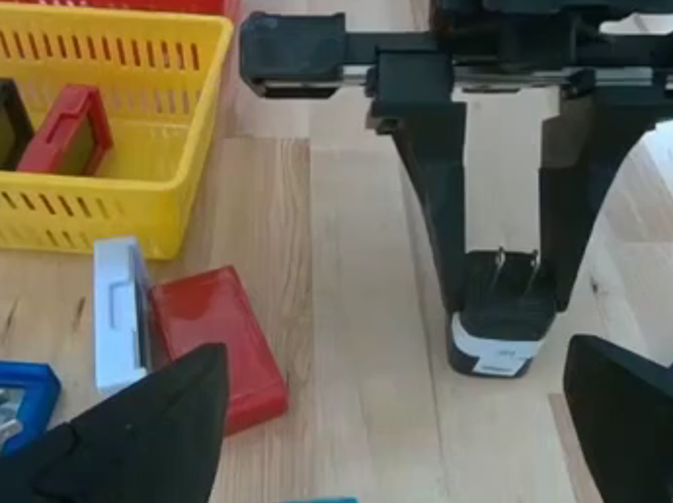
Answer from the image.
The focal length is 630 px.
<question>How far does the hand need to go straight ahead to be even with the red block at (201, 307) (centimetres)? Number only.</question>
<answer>11.9</answer>
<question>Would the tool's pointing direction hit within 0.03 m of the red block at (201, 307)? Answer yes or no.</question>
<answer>No</answer>
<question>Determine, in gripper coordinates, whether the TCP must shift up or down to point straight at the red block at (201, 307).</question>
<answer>down</answer>
